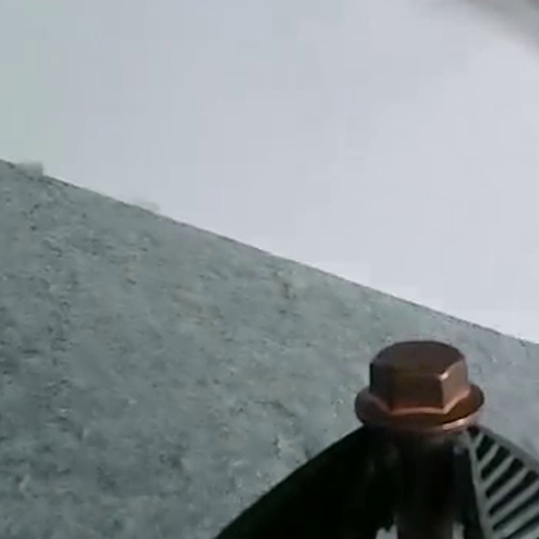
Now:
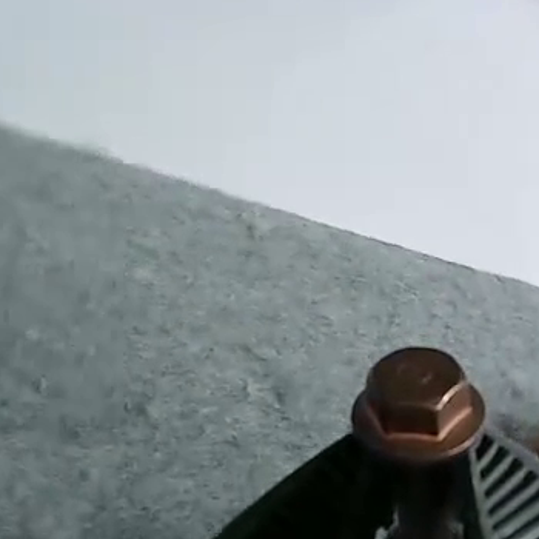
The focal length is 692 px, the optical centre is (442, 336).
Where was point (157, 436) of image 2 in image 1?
[190, 488]
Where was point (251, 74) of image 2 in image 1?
[297, 142]
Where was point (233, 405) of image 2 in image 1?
[264, 460]
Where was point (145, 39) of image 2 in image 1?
[201, 107]
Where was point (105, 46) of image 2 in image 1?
[163, 112]
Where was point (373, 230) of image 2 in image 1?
[403, 292]
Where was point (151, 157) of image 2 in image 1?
[197, 216]
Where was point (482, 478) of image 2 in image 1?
on the gripper
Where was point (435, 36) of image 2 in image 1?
[472, 113]
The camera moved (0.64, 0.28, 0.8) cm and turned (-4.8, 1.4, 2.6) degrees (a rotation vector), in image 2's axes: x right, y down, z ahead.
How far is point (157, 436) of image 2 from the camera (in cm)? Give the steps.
In image 1: (190, 488)
Lens distortion: small
Corrected for the turn = (190, 488) rotated by (4.8, -1.4, -2.6) degrees = (181, 441)
Parallax in x = 181 - 157 = 24 px
Pixels from centre = 181 - 442 = -261 px
Depth = (focal length × move right - pixels from centre × move ahead) / parallax = (692 × 0.64 - (-261) × 0.8) / 24 = (442.88 - (-208.8)) / 24 = 651.68 / 24 = 27.2 cm
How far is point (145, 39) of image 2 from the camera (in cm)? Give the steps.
In image 1: (201, 107)
Lens distortion: small
Corrected for the turn = (201, 107) rotated by (4.8, -1.4, -2.6) degrees = (162, 50)
Parallax in x = 162 - 145 = 17 px
Pixels from centre = 162 - 442 = -280 px
Depth = (focal length × move right - pixels from centre × move ahead) / parallax = (692 × 0.64 - (-280) × 0.8) / 17 = (442.88 - (-224)) / 17 = 666.88 / 17 = 39.2 cm
